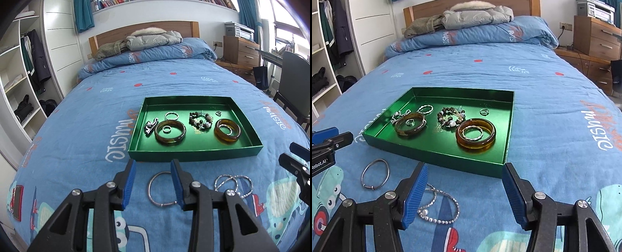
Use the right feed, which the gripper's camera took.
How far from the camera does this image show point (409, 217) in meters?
0.067

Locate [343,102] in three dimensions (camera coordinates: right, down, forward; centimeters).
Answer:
(-61.2, -11.8, 57.6)

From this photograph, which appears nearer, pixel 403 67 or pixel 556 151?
pixel 556 151

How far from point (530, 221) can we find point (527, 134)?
245mm

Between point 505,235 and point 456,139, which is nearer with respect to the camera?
point 505,235

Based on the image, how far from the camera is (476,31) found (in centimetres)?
108.5

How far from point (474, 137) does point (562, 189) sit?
0.603ft

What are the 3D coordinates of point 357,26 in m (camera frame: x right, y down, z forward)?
(-1.094, -0.998, 1.002)

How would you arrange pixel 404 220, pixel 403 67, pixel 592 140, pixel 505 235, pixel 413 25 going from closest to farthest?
pixel 404 220
pixel 505 235
pixel 592 140
pixel 403 67
pixel 413 25

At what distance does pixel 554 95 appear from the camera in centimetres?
39.6

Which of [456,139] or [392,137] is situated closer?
[456,139]

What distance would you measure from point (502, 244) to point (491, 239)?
0.055ft

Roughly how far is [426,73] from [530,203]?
65.7cm

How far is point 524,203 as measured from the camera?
7.1 cm

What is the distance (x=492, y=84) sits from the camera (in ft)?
1.601

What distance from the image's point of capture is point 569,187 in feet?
0.603

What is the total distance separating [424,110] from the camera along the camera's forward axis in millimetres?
386

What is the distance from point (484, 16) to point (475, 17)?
3.22 inches

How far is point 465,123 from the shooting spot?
30.9 centimetres

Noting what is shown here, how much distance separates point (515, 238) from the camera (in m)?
0.148

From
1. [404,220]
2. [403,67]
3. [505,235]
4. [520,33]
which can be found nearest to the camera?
[404,220]

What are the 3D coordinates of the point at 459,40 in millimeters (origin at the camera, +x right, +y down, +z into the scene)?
(-56, -698, 1123)

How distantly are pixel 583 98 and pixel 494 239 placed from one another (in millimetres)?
451
